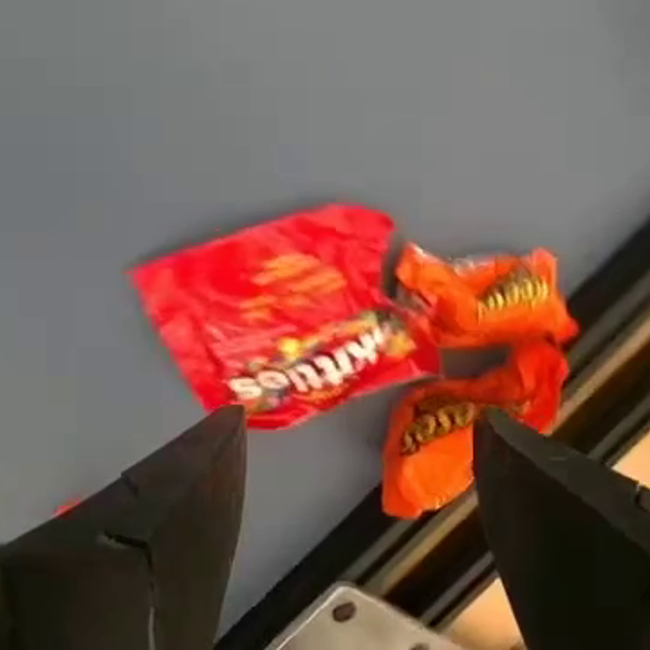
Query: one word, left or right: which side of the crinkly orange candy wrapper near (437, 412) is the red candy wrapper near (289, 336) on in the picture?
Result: left
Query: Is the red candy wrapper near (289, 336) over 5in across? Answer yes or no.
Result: No
